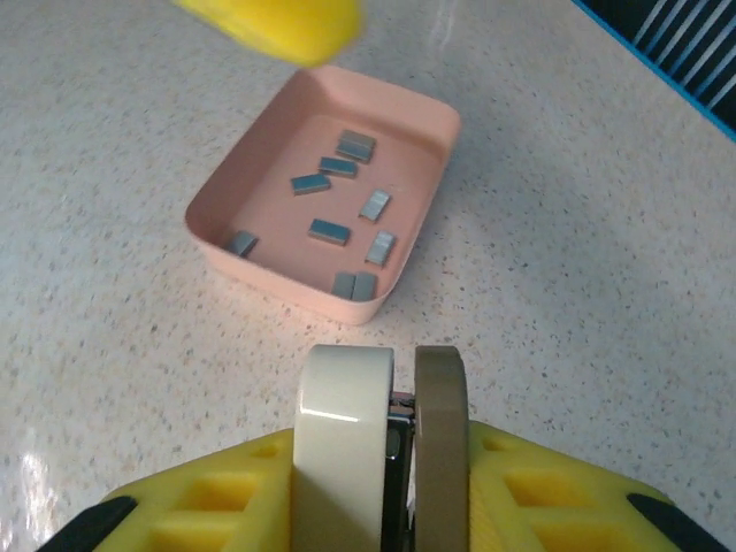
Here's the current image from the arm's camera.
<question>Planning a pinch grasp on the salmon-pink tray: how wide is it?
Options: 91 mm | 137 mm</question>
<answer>137 mm</answer>
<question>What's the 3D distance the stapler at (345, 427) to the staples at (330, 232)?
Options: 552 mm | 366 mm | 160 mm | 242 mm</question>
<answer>242 mm</answer>
